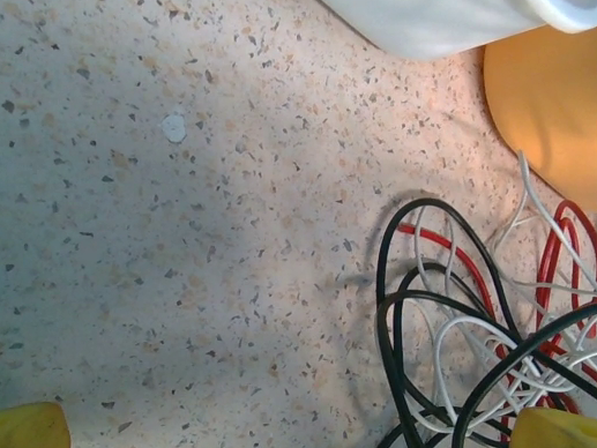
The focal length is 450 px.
Question: Which side of the orange bin at <567, 94> is the white bin at <411, 23> on in the image, left or right?
Answer: left

Question: Please state whether the white bin at <411, 23> is down or up from the orange bin at <567, 94> in the image frame.
Answer: up

